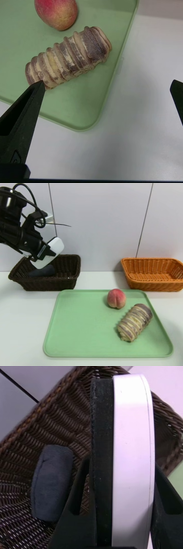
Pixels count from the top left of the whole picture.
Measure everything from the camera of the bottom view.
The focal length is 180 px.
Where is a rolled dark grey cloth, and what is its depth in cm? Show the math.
Position in the image: (51, 482)
Edge pixels: (43, 521), (60, 445)
Apparent size = √((60 − 43)² + (521 − 445)²) = 78 px
Physical size ≈ 12.3 cm
Distance = focal length × physical size ÷ apparent size = 180 × 12.3 ÷ 78 = 28.4 cm
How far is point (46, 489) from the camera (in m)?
0.285
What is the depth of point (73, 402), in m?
0.291
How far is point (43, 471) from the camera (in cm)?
29.0
